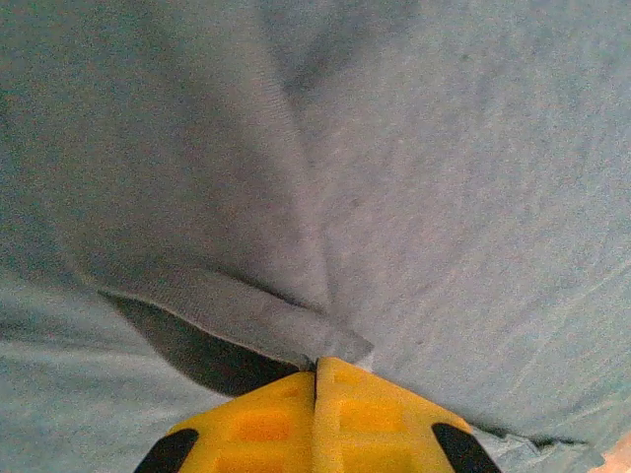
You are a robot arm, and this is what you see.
1. The point at x=78, y=419 is how far from the camera? Round it. Reply in plain English.
In camera coordinates, the point at x=78, y=419 has a depth of 13 cm.
2. Quick check: how far is the point at x=594, y=204 from the point at x=567, y=259? Round it. Reply in plain English.
The actual distance between the point at x=594, y=204 and the point at x=567, y=259 is close to 3 cm.
3. Estimate the real-world distance between the point at x=543, y=122 and the point at x=104, y=266. Round it. Reply in plain English.
As the crow flies, the point at x=543, y=122 to the point at x=104, y=266 is 17 cm.
4. I'd like the distance from the camera to the point at x=567, y=259. Round it. Reply in plain English.
The z-distance from the camera to the point at x=567, y=259 is 21 cm.
5. Which of the point at x=594, y=204 or the point at x=93, y=333 is the shorter distance from the camera? Reply in plain English.
The nearer to the camera, of the point at x=594, y=204 and the point at x=93, y=333, is the point at x=93, y=333.
6. Distance from camera: which is greater, the point at x=543, y=122 or the point at x=104, y=266? Reply in plain English.
In this photo, of the point at x=543, y=122 and the point at x=104, y=266, the more distant one is the point at x=543, y=122.
